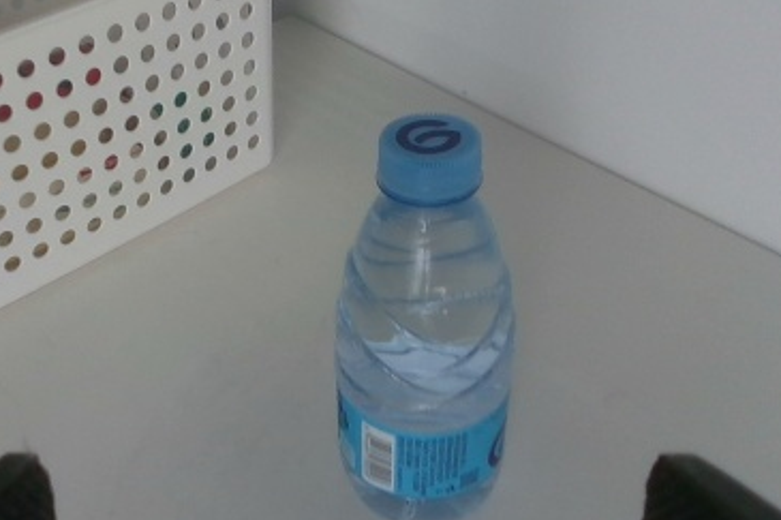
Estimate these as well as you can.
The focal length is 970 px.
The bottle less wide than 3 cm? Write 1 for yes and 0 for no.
0
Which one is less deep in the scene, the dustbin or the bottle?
bottle
